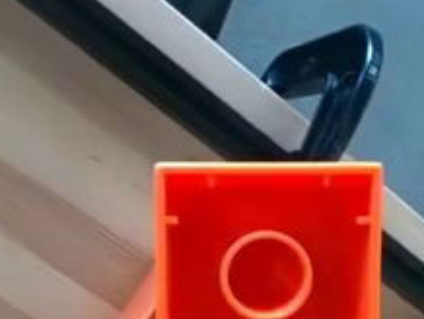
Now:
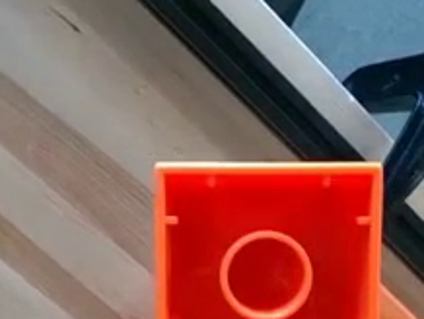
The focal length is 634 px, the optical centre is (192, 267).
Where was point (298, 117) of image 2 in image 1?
[210, 112]
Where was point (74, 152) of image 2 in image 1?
out of view
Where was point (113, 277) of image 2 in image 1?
[42, 293]
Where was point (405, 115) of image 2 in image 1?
[318, 98]
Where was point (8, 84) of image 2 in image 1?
out of view
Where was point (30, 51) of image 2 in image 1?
out of view
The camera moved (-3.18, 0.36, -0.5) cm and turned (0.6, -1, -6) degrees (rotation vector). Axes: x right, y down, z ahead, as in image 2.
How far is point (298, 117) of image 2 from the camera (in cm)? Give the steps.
In image 1: (210, 112)
Lens distortion: small
With the camera's turn undone = (210, 112) rotated by (-0.6, 1, 6) degrees = (237, 122)
Shift in x = 237 − 298 = -61 px
Pixels from centre = 237 − 192 = 45 px
Depth = (focal length × move right − pixels from centre × move ahead) / shift = (634 × (-3.18) − 45 × (-0.5)) / (-61) = (-2016.12 − (-22.5)) / (-61) = -1993.62 / (-61) = 32.7 cm
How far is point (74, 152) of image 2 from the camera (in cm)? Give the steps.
In image 1: out of view, so can't triangulate
Estimated depth ≈ 31.8 cm
